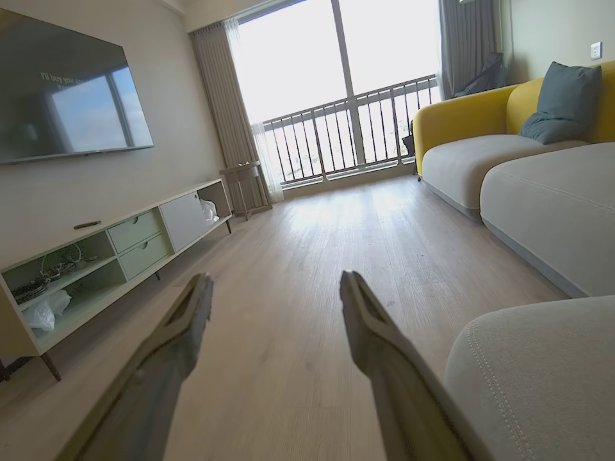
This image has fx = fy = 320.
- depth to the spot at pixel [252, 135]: 328 cm
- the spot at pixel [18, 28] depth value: 134 cm
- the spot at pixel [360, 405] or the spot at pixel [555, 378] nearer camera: the spot at pixel [555, 378]
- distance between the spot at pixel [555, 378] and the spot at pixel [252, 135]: 325 cm
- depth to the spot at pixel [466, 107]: 230 cm
